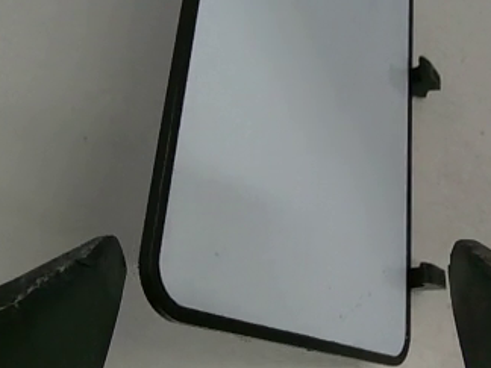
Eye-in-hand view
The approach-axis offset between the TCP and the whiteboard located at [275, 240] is 6.4 centimeters.
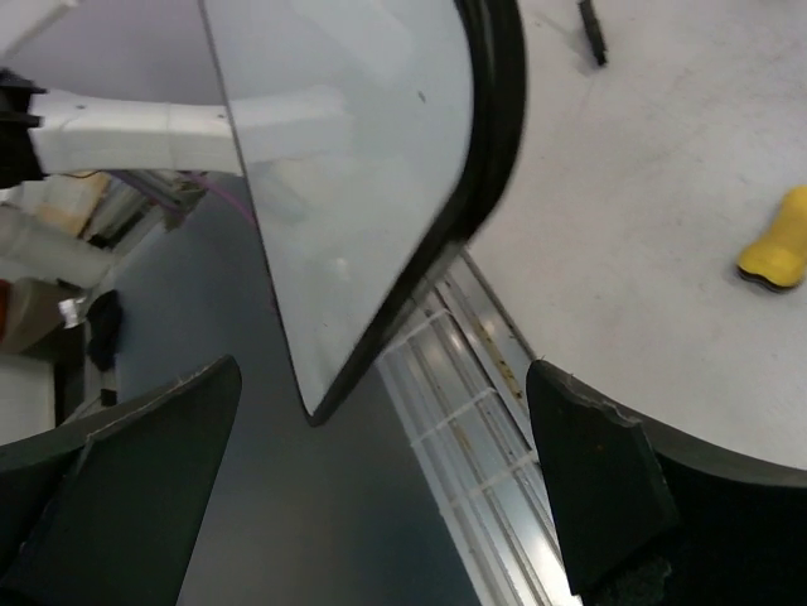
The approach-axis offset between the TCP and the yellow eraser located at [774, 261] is 15.6 centimeters.
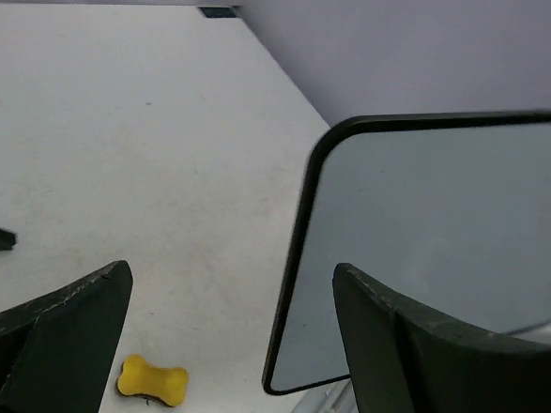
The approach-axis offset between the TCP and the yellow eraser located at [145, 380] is 3.5 centimeters.
